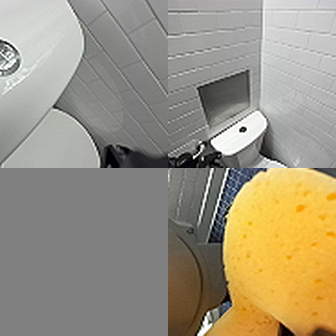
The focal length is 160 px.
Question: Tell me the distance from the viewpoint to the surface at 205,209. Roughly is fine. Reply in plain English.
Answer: 49 in from the camera.

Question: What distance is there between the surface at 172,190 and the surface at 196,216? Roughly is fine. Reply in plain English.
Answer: Estimated: 10 in.

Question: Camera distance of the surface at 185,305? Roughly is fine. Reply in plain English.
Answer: The surface at 185,305 sits about 6 in away.

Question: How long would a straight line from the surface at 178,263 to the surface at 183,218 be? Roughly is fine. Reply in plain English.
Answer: roughly 46 in

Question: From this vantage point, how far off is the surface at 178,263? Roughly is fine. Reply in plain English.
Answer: Looks like 5 in.

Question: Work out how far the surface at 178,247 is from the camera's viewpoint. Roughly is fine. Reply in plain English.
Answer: Estimated at 6 in.

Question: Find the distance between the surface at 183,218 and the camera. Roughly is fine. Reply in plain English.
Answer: I'd say 47 in.

